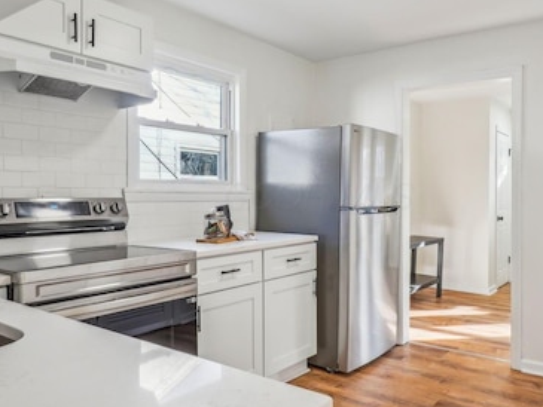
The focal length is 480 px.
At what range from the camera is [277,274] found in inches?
117

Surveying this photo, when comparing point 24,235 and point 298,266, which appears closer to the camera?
point 24,235

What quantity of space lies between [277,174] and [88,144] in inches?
51.8

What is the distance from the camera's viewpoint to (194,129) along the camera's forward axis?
10.8 feet

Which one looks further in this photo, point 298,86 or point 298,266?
point 298,86

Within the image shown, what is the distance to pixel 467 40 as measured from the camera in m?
3.35

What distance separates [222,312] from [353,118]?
6.97 feet

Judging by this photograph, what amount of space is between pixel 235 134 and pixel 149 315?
1.67 meters

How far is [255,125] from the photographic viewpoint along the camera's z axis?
3.66 meters

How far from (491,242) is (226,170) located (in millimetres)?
3679

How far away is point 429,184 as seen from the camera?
5.98m

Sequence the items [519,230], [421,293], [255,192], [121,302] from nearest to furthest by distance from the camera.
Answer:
[121,302]
[519,230]
[255,192]
[421,293]

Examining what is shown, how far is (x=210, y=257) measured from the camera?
8.37ft

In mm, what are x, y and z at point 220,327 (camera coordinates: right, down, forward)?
(-264, 668, 2628)

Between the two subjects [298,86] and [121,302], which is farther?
[298,86]

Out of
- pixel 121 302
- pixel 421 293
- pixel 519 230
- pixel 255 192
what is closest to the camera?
pixel 121 302

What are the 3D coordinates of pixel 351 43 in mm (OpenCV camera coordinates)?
(637, -1258, 3691)

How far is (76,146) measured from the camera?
8.71 ft

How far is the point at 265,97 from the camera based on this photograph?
12.4 ft

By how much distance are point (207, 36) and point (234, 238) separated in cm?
142

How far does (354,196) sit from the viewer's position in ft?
10.3

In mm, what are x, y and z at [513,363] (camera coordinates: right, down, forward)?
(1664, 1097, 3146)

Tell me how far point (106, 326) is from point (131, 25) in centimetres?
149
